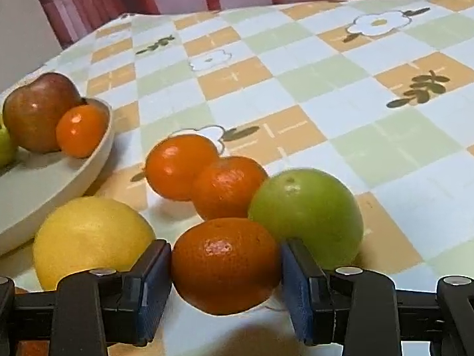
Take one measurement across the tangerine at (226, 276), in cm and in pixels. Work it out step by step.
Actual span ≈ 2.9 cm
Edge pixels: (222, 218), (229, 315)
Span in the image = sqrt((229 - 222)^2 + (315 - 218)^2) = 97 px
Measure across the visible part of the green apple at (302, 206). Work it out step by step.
Actual span ≈ 4.6 cm
Edge pixels: (262, 183), (362, 242)
Span in the image = sqrt((362 - 262)^2 + (242 - 183)^2) = 116 px
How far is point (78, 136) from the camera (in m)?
0.34
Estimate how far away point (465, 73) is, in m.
0.29
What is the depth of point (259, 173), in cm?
23.4
